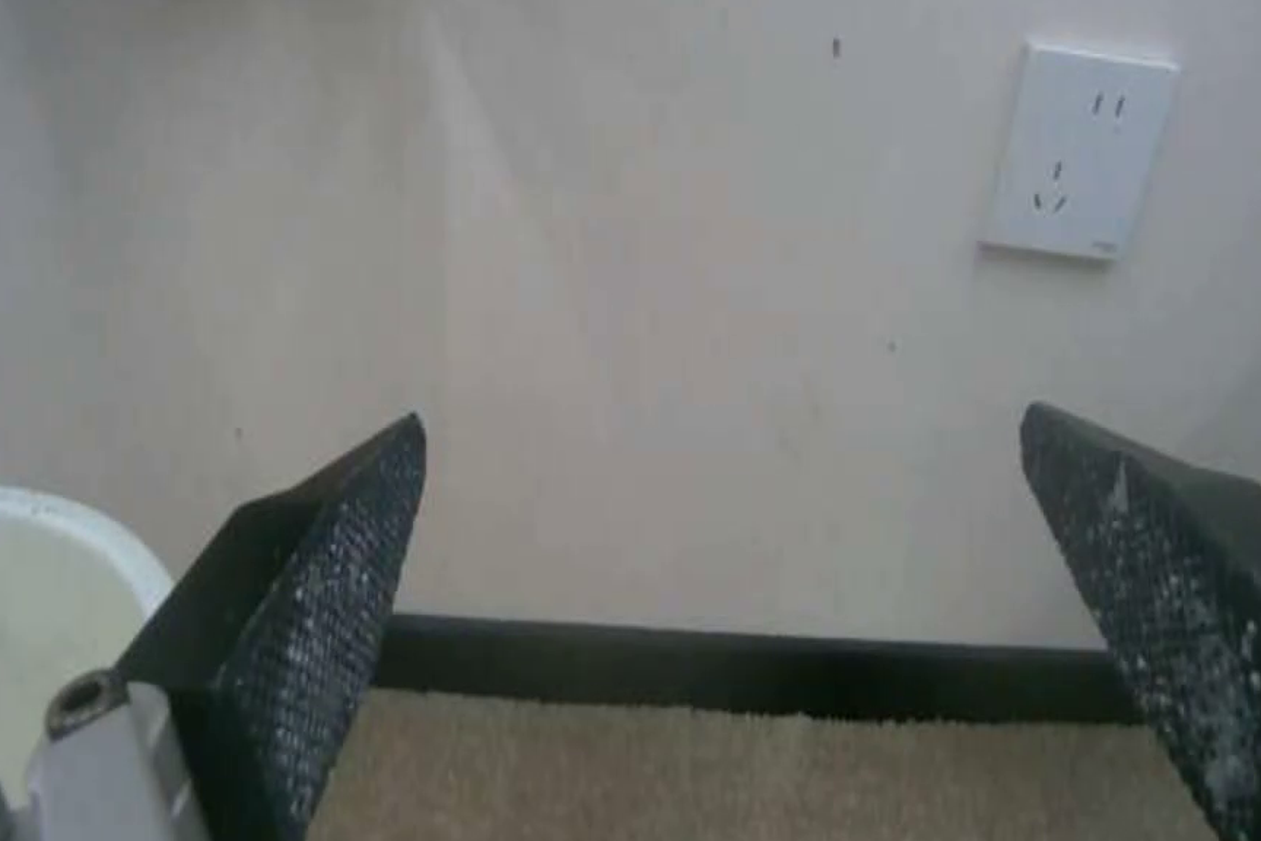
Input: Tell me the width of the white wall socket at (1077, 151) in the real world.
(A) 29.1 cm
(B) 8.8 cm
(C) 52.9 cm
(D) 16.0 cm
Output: B
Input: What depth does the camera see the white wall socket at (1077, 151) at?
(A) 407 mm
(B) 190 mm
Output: A
